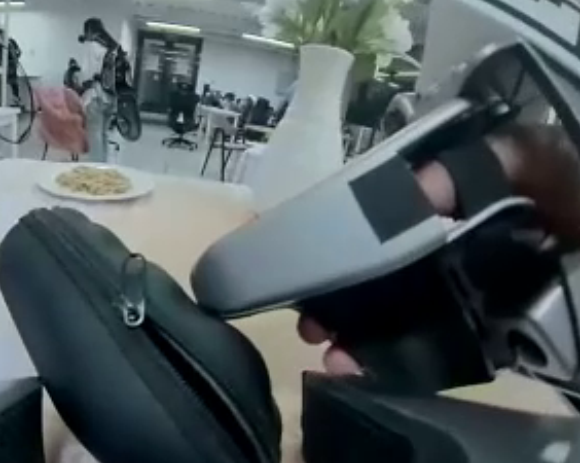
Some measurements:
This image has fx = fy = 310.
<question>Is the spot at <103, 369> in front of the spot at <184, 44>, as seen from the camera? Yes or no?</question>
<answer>yes</answer>
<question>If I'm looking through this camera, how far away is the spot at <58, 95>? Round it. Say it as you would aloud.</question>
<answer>two hundred thirty-five centimetres</answer>
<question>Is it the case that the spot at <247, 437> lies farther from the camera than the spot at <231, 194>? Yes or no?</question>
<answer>no</answer>
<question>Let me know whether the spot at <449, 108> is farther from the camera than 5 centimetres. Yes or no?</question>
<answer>yes</answer>
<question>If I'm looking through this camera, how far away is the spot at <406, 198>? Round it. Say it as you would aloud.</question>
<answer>eight centimetres</answer>
